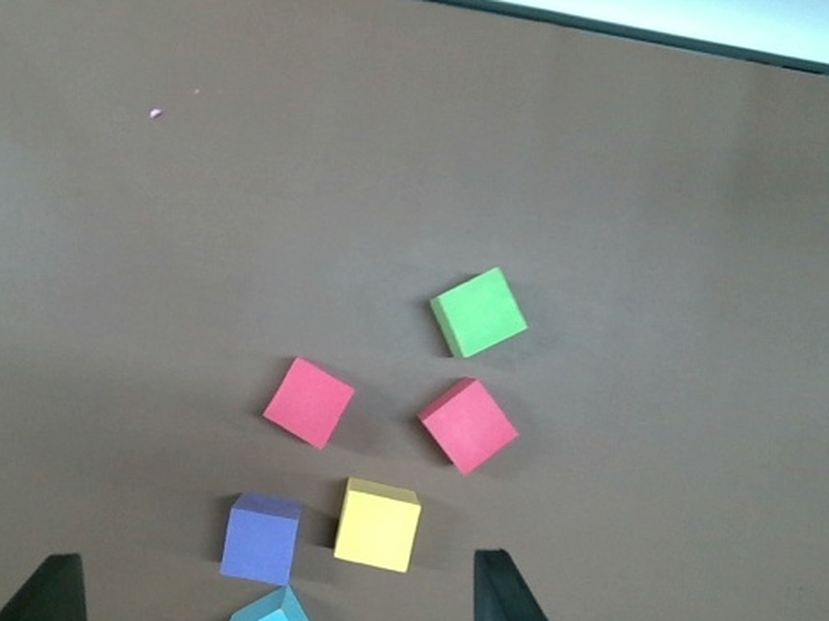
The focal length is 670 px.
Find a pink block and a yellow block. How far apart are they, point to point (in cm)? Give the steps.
Pink block: at (466, 423), depth: about 56.8 cm
Yellow block: at (379, 520), depth: about 56.5 cm
Difference across the image: about 11.2 cm
Depth difference = 56.8 - 56.5 = 0.3 cm
Straight-line distance = sqrt(difference across the image^2 + depth difference^2) = sqrt(11.2^2 + 0.3^2) = 11.2 cm
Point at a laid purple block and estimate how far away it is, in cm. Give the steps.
Pixel: (261, 538)
Edges: (226, 532), (294, 543)
Span in the image = sqrt((294 - 226)^2 + (543 - 532)^2) = 69 px
True span: about 5.9 cm
Depth = focal length * true span / span in the image = 670 * 5.9 / 69 = 57.3 cm
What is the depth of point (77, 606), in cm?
14.6
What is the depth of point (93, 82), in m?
0.654
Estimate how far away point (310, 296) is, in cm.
63.7
